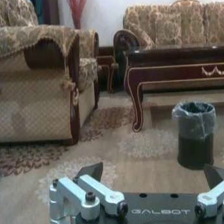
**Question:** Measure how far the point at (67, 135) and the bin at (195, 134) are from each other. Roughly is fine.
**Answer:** 0.9 m

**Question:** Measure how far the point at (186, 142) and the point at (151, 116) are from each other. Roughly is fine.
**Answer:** 0.9 m

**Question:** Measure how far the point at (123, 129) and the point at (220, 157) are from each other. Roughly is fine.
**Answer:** 0.8 m

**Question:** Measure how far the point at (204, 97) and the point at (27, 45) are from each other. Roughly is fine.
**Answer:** 1.9 m

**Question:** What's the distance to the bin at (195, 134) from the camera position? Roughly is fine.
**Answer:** 1.1 m

